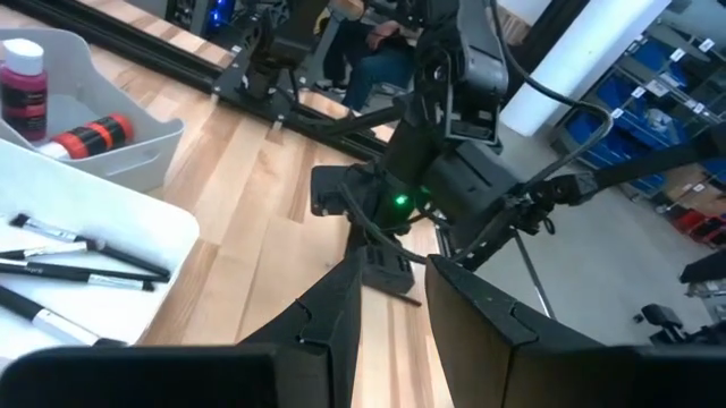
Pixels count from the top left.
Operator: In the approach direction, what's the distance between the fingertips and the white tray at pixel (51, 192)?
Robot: Approximately 7.6 in
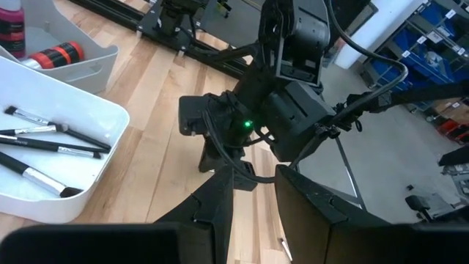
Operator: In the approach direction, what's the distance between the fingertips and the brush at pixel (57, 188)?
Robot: Approximately 5.4 in
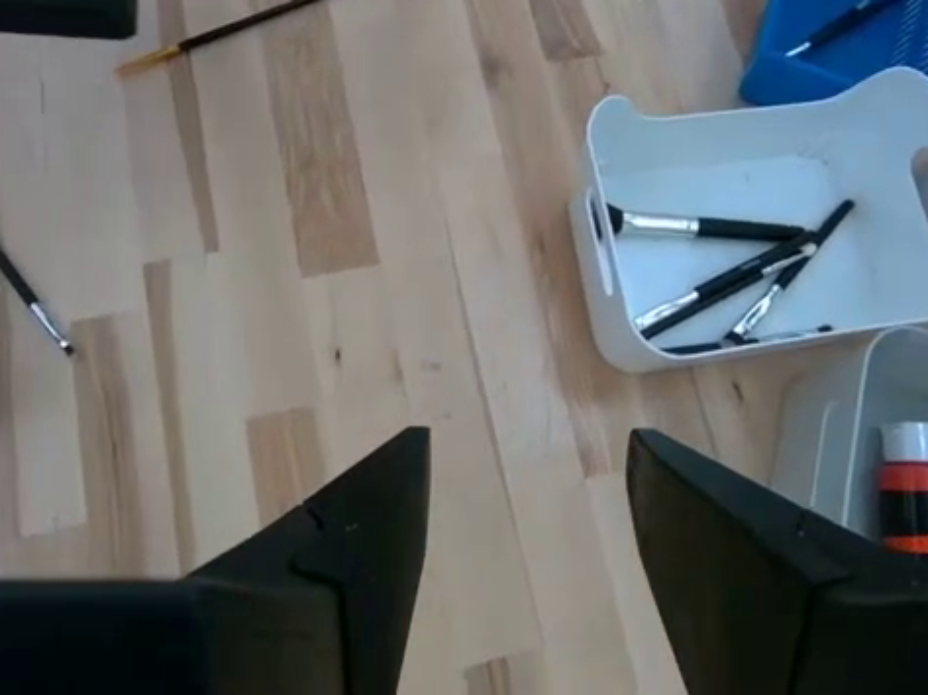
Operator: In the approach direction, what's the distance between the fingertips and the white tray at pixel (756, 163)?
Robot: Approximately 12.7 in
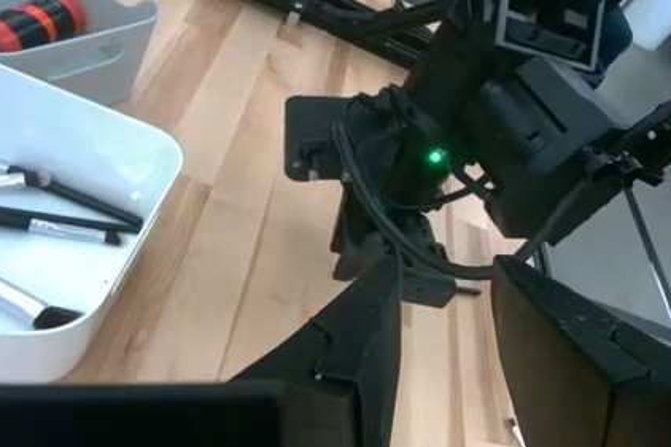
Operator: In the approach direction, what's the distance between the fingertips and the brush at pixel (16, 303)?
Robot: Approximately 5.5 in
